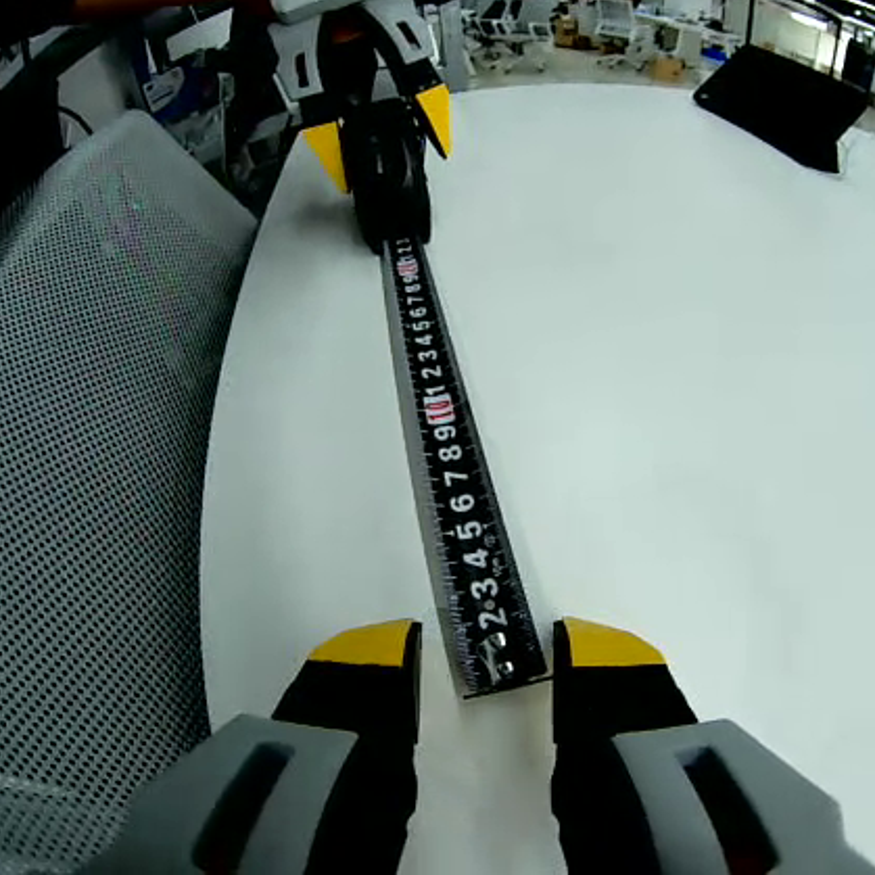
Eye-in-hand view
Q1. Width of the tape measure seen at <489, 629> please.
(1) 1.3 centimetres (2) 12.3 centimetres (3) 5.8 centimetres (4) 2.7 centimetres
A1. 4

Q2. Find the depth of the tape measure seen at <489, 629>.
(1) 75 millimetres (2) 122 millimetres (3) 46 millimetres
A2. 2

